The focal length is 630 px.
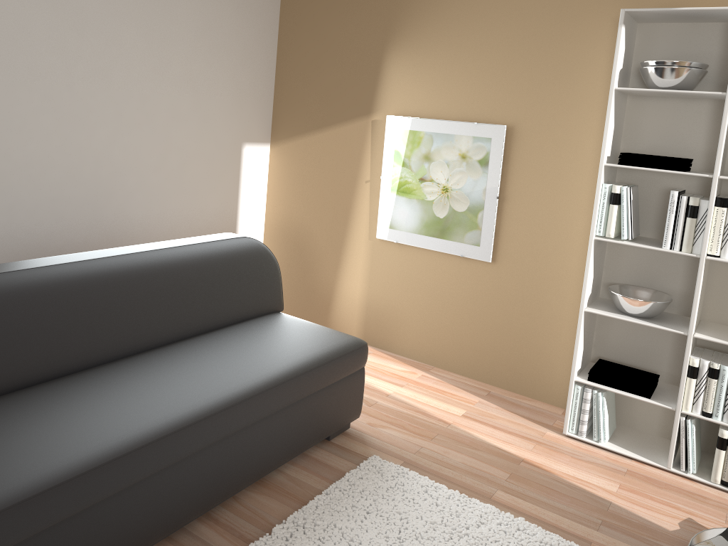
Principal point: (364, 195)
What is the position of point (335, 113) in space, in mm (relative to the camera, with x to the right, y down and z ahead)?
(-199, -568, 4325)

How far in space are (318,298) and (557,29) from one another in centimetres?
240

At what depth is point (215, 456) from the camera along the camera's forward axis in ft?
7.44

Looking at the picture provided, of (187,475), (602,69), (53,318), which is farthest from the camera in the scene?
(602,69)

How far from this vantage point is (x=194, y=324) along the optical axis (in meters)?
2.84

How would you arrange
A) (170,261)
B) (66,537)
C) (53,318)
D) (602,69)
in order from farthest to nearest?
(602,69), (170,261), (53,318), (66,537)

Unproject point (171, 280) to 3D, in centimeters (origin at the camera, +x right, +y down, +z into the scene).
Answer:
(-87, 38, 282)

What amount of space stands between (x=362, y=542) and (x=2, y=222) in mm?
2286

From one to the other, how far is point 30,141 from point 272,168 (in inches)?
70.9

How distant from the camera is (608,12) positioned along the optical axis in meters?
3.31

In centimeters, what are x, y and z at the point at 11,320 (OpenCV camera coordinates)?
(-125, 44, 223)

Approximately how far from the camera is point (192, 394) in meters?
2.28

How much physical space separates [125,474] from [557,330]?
8.06ft

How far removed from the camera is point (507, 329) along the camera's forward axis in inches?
146

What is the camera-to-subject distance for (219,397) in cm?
228

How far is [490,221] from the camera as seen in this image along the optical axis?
371 centimetres

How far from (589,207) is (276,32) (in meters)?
2.52

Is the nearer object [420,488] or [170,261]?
[420,488]

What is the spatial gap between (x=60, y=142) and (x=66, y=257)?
96 centimetres

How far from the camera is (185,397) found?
2252 millimetres

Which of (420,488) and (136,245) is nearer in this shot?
(420,488)

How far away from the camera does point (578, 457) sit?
302cm
